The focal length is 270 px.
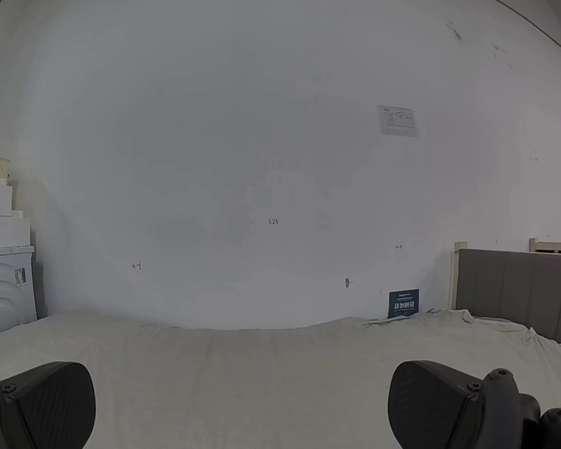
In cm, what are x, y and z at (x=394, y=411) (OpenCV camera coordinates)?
(4.4, 6.7, 7.8)

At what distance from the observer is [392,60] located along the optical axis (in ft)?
4.207

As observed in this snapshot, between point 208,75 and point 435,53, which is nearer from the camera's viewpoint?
point 208,75

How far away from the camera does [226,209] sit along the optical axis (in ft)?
3.805

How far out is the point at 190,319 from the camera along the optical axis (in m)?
1.117

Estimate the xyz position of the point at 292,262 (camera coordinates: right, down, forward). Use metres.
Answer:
(0.056, 0.166, 1.176)

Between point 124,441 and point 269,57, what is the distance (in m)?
1.560

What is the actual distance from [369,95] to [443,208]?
0.697 meters

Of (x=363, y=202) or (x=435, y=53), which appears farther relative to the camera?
(x=435, y=53)

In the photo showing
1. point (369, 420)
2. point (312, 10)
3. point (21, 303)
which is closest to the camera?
point (369, 420)

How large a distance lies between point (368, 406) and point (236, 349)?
495mm

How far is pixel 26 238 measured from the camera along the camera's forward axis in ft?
3.127

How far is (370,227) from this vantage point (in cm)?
122.0

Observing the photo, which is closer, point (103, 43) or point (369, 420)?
point (369, 420)

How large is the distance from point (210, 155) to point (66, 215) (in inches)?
32.93

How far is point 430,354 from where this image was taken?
0.711m

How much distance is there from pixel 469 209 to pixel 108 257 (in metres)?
1.916

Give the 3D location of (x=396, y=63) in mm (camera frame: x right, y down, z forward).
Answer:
(694, -914, 1284)

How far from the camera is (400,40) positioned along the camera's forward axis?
4.261 feet

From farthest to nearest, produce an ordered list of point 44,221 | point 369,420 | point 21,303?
point 44,221
point 21,303
point 369,420

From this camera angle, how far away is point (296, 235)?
1.184 meters

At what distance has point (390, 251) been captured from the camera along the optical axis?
1.225m

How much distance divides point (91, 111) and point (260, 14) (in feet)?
3.554
